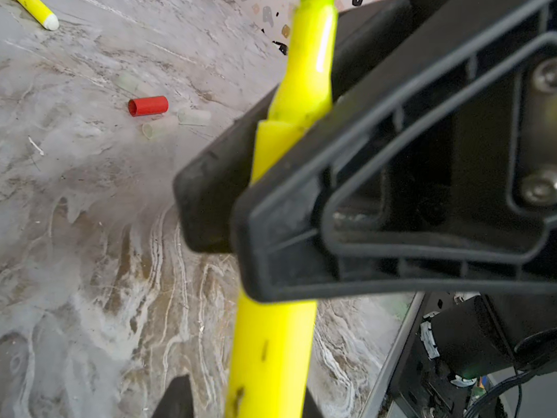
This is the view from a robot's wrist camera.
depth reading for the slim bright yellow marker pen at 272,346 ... 68 mm
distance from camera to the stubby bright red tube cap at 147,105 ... 330 mm
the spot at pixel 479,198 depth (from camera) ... 86 mm
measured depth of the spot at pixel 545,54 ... 72 mm
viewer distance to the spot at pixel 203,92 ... 420 mm
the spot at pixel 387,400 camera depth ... 326 mm
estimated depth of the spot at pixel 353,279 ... 65 mm
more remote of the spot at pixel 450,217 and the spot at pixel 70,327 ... the spot at pixel 70,327
